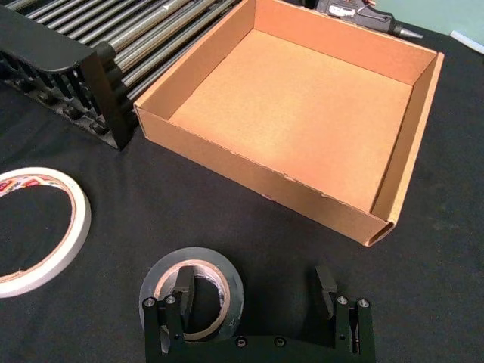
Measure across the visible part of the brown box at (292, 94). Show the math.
Actual span ~ 20.1 cm
Opposite edges: (193, 46), (416, 156)
Span in the image = sqrt((416 - 193)**2 + (156 - 46)**2) = 249 px
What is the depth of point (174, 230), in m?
0.213
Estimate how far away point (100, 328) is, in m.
0.178
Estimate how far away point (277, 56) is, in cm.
32.0
